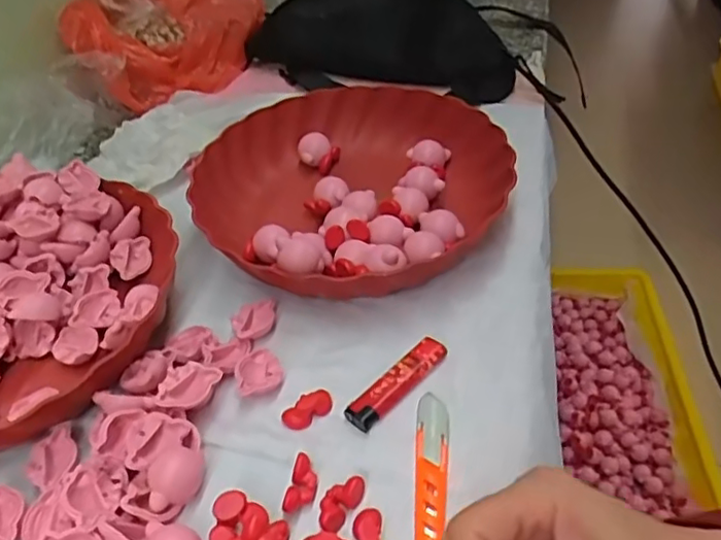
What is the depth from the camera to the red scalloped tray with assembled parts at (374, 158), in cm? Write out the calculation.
Edge pixels: (190, 207), (517, 176)
Actual size across the line of sight ≈ 26.0 cm
Size in pixels = sqrt((517 - 190)^2 + (207 - 176)^2) = 328 px
Focal length ≈ 630 px
Distance = focal length * actual size / size in pixels = 630 * 26.0 / 328 = 49.9 cm
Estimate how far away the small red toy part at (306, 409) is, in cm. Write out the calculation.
Edge pixels: (284, 424), (330, 394)
Actual size across the line of sight ≈ 3.3 cm
Size in pixels = sqrt((330 - 284)^2 + (424 - 394)^2) = 55 px
Distance = focal length * actual size / size in pixels = 630 * 3.3 / 55 = 37.8 cm
